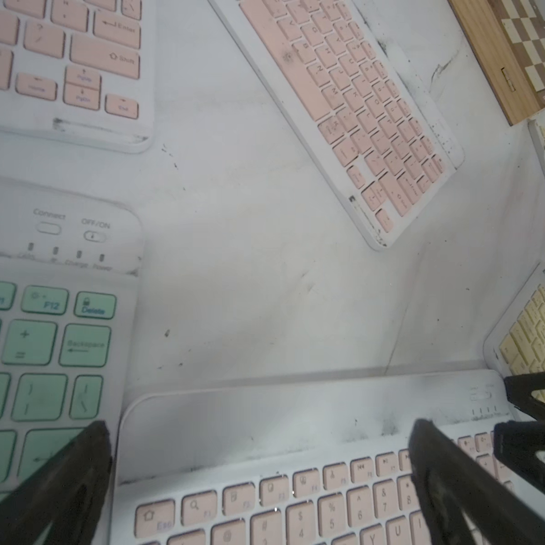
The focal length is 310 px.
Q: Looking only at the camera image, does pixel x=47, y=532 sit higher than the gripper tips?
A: No
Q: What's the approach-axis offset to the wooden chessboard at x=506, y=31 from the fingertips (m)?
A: 0.306 m
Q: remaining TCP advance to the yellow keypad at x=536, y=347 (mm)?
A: 134 mm
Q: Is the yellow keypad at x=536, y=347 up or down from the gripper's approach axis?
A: Down
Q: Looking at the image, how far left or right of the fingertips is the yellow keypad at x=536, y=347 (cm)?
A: Right by 22.7 cm
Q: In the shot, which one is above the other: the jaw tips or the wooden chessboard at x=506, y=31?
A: The wooden chessboard at x=506, y=31
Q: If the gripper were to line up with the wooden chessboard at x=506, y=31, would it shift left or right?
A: Right
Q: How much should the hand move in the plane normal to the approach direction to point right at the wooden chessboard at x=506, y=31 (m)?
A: Right by 0.243 m, then up by 0.147 m
